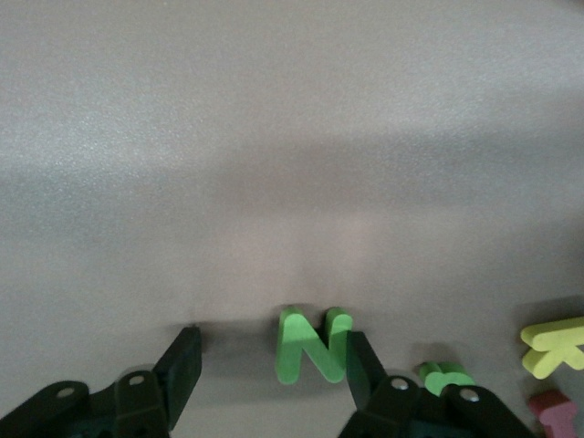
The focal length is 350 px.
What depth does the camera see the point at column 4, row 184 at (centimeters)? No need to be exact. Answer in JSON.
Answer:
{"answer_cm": 14}
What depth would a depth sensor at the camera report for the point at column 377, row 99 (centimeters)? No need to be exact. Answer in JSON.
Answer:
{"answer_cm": 14}
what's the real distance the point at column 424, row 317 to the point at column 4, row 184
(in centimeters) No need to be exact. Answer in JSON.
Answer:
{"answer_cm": 18}
